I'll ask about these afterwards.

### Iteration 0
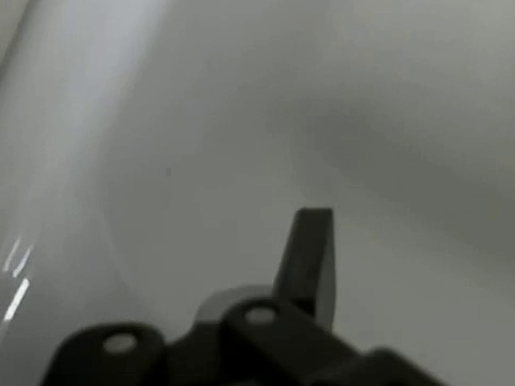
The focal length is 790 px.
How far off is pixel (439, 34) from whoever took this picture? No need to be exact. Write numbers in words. forty-four centimetres

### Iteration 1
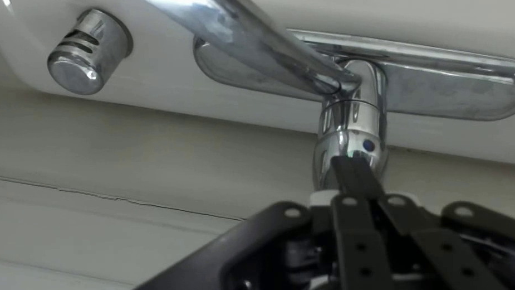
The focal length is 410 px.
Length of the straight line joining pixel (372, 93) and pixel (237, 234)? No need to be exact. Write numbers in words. nineteen centimetres

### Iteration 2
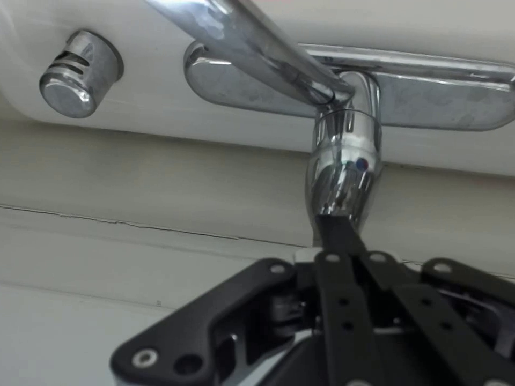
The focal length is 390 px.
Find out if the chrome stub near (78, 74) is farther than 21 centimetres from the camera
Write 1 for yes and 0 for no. 1
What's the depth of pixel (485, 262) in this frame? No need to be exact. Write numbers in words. thirty-five centimetres
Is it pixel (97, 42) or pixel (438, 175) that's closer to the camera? pixel (97, 42)
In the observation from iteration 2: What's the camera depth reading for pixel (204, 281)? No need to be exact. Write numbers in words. thirty-four centimetres
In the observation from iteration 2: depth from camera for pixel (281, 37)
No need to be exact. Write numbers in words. eighteen centimetres
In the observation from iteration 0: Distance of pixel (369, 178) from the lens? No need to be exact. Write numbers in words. forty-six centimetres
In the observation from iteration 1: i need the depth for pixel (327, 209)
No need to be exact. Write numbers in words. thirteen centimetres
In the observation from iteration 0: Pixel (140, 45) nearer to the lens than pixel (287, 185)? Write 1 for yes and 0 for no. 1
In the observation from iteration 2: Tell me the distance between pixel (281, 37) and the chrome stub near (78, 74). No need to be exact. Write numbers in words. eighteen centimetres
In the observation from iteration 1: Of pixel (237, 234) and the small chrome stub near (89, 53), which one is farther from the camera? the small chrome stub near (89, 53)
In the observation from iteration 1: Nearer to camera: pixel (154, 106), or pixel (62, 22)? pixel (62, 22)
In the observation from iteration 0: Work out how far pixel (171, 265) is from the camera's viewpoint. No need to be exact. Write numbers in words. thirty-five centimetres
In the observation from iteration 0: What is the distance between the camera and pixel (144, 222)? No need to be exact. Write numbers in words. thirty-four centimetres
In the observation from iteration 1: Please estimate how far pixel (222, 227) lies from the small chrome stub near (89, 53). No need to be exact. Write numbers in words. eighteen centimetres
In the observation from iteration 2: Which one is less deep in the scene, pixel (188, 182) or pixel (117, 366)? pixel (117, 366)
